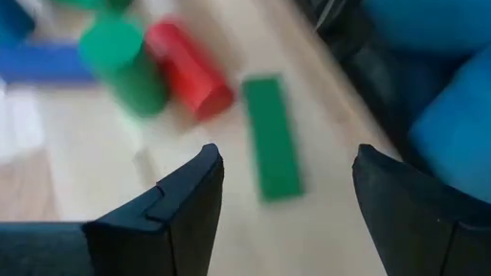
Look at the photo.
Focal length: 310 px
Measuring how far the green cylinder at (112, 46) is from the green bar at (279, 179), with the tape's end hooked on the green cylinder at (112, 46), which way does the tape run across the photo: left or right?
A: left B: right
B
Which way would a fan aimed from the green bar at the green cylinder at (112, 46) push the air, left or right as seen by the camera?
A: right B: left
B
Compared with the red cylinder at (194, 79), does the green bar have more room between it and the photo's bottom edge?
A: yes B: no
B
